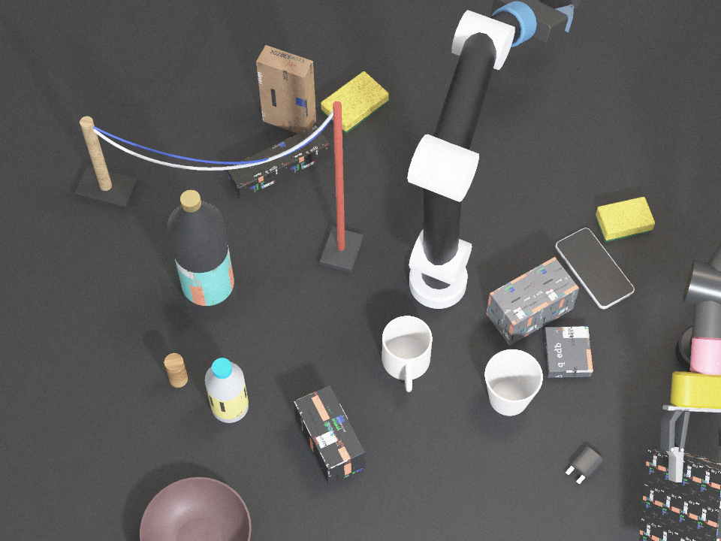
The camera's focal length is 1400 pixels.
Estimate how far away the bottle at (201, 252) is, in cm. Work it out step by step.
Actual span: about 8.5 cm
Edges: (175, 258), (228, 247)
Span in pixels = sqrt((228 - 175)^2 + (258 - 247)^2) = 54 px
Distance = focal length * actual span / span in pixels = 1400 * 8.5 / 54 = 220.4 cm
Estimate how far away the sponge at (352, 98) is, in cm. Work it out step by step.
Actual span: about 7.5 cm
Edges: (343, 86), (367, 118)
Span in pixels = sqrt((367 - 343)^2 + (118 - 86)^2) = 40 px
Distance = focal length * actual span / span in pixels = 1400 * 7.5 / 40 = 262.5 cm
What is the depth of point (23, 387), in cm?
231.2
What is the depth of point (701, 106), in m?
2.575
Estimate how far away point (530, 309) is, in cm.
229.1
